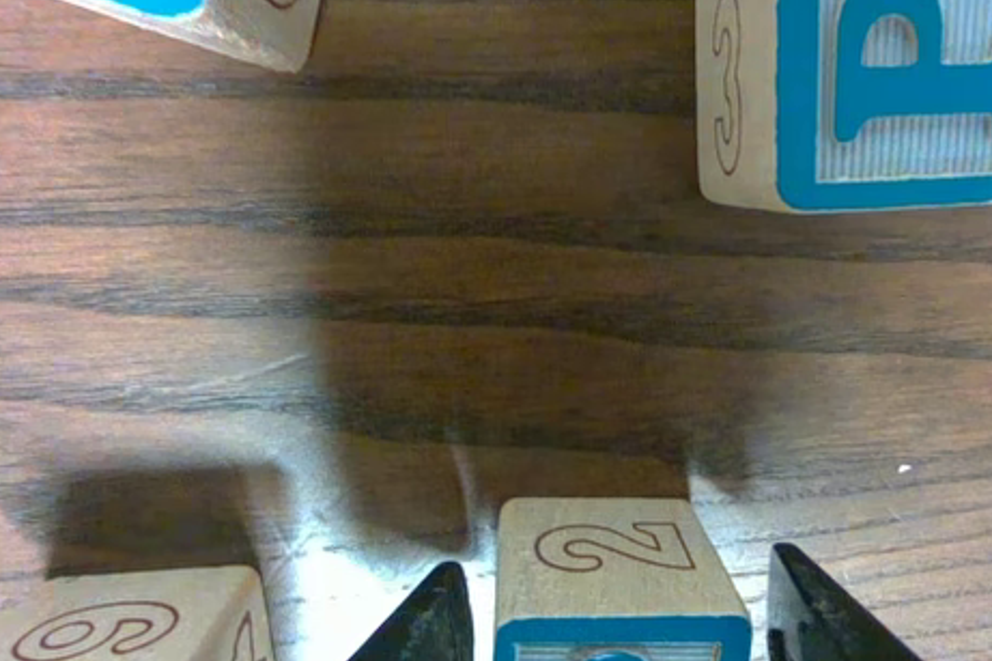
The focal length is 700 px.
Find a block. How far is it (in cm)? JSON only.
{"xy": [620, 623], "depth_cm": 7.9}
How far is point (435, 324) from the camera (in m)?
0.097
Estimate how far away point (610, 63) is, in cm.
9.1
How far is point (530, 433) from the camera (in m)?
0.102
